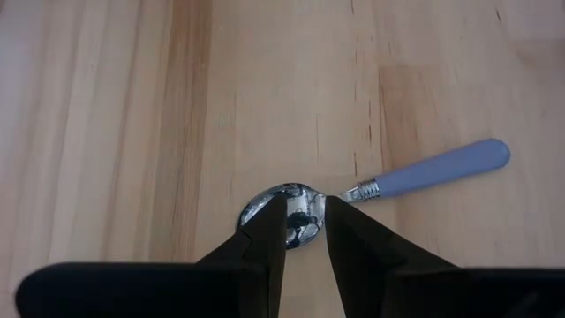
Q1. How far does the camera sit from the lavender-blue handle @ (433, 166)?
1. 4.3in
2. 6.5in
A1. 2.

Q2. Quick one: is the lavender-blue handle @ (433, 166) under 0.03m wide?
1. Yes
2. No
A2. 1.

